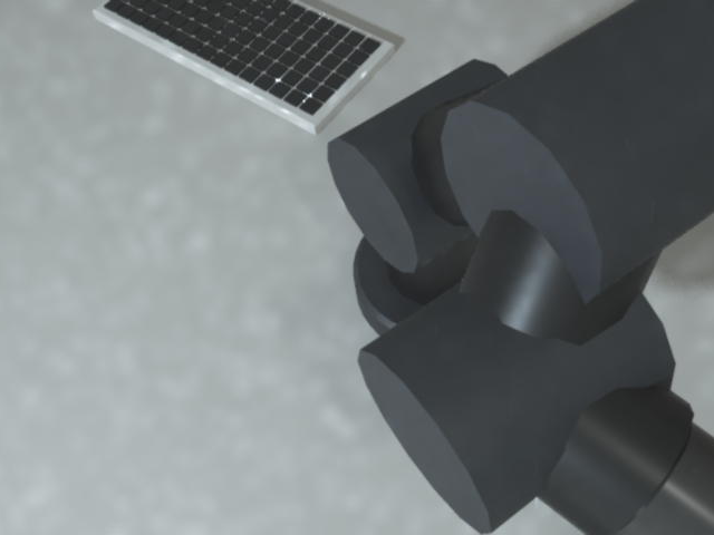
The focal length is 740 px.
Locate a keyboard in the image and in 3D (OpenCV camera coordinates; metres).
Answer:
[259,50], at (-0.097, -0.216, 0.743)

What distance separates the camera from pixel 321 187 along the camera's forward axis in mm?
670

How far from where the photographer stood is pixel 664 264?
605 mm

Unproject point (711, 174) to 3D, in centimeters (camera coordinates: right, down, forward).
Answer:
(13.4, -3.5, 27.9)

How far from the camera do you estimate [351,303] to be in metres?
0.607

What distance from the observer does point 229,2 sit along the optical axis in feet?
2.574

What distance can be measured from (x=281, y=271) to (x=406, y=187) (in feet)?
0.764

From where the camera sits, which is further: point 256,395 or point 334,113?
point 334,113

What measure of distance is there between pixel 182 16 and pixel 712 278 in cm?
57.0

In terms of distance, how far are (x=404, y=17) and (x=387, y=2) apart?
0.029m

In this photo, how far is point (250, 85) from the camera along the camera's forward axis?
28.45 inches

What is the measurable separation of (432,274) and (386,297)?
58 mm

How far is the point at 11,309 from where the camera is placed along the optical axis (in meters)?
0.628

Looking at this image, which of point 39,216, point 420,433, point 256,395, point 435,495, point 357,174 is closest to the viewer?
point 420,433

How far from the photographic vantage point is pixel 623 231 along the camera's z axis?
267 mm

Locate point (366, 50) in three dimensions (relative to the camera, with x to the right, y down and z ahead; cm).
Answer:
(0.9, -21.4, 73.3)

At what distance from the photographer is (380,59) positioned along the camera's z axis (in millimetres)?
733
